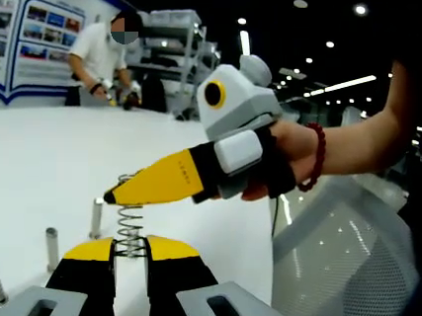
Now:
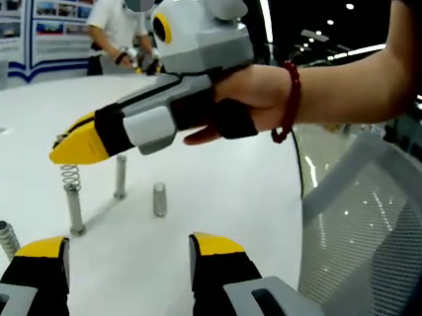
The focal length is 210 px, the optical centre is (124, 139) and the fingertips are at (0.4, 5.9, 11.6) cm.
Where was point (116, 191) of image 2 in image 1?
[91, 231]
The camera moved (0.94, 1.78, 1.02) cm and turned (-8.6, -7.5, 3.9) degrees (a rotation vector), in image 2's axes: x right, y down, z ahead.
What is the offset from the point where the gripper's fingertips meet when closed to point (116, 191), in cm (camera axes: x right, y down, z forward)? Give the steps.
In image 1: (91, 231)
Lens distortion: small
Without the rotation = (91, 231) rotated by (8.6, 7.5, -3.9) degrees = (125, 196)
Shift in x = 125 - 116 = 9 px, too small to triangulate
Depth ≈ 26.1 cm
Right of the camera ≈ -1.1 cm
Down from the camera ≈ 6.6 cm
From the fingertips = (right, down, depth) - fingertips = (-1.1, 6.6, 26.1) - (0.4, 5.9, 11.6) = (-1.5, 0.7, 14.5) cm
Would the fingertips close on that exact spot? no
